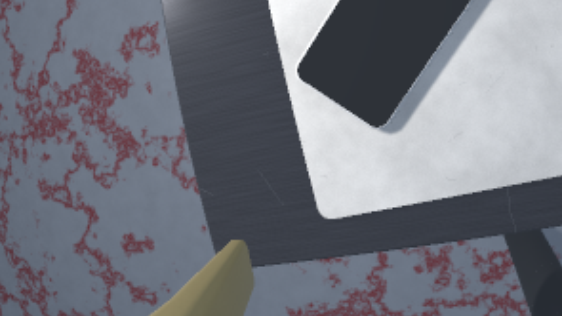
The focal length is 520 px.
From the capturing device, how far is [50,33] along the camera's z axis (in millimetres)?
1552

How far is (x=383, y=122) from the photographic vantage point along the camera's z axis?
348mm

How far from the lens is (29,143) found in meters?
1.651

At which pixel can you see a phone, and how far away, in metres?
(401,8), 0.331 metres

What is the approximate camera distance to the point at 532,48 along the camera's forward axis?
0.316 metres

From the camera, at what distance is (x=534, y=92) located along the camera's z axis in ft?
1.053

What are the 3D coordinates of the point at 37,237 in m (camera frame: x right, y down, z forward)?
(-0.881, 0.259, 1.717)

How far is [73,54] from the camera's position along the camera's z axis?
1536 millimetres

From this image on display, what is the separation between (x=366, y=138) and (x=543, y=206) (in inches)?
5.39

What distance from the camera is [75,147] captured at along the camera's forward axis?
1592mm

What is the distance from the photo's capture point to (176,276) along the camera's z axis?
1.565m

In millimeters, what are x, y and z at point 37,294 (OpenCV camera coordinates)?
(-935, 478, 1777)
